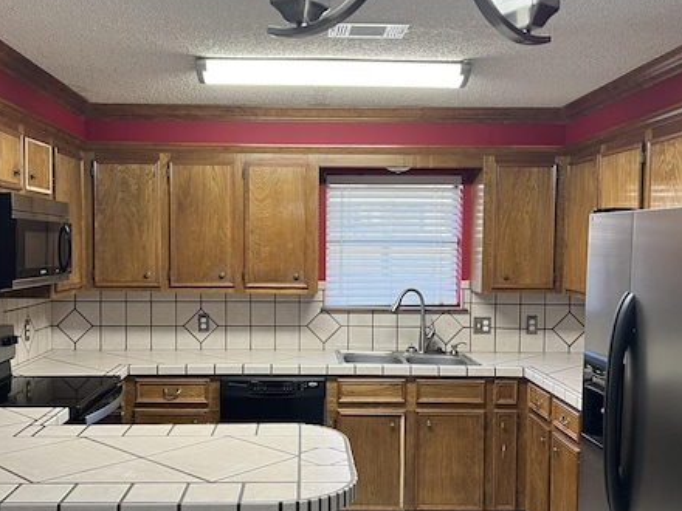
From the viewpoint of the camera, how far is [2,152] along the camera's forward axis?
2847mm

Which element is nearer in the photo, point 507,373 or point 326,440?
point 326,440

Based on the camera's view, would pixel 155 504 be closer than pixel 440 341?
Yes

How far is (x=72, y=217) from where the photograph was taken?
3774 millimetres

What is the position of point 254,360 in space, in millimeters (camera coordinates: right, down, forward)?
(-494, 601, 3904)

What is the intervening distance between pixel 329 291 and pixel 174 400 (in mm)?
1255

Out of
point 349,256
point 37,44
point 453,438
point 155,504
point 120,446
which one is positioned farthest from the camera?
point 349,256

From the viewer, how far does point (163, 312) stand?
427cm

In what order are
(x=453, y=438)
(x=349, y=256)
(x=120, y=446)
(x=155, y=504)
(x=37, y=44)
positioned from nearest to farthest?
1. (x=155, y=504)
2. (x=120, y=446)
3. (x=37, y=44)
4. (x=453, y=438)
5. (x=349, y=256)

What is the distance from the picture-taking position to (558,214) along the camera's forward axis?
13.4 ft

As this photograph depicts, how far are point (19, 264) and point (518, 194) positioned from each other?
8.95 ft

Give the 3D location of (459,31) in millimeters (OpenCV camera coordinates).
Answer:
(445, -842, 2629)

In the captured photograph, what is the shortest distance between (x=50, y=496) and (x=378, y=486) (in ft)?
7.75

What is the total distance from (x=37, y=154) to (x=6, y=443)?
1.57m

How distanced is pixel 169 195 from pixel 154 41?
52.8 inches

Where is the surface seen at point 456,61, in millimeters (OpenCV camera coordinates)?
(499, -842, 3024)

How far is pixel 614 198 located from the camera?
3.45 m

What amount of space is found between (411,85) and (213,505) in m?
2.21

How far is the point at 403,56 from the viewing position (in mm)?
2959

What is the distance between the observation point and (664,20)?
8.21 feet

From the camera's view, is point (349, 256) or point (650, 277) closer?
point (650, 277)

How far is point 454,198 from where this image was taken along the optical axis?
4479 millimetres

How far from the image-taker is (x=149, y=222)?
156 inches
